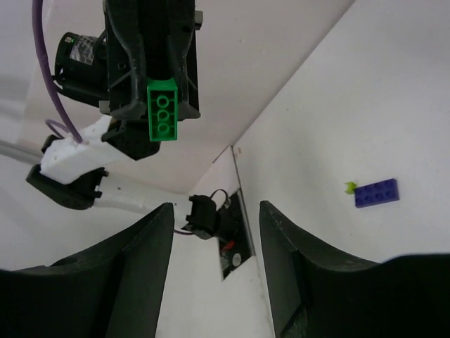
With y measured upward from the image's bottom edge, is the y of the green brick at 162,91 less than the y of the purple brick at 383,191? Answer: no
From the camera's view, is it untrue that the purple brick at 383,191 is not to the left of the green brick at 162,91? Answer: no
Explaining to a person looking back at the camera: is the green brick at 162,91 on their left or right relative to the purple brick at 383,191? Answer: right
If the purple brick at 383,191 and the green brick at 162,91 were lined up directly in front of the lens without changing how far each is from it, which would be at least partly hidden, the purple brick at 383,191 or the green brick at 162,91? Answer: the purple brick
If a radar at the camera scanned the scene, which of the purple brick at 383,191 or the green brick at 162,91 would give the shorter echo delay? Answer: the green brick
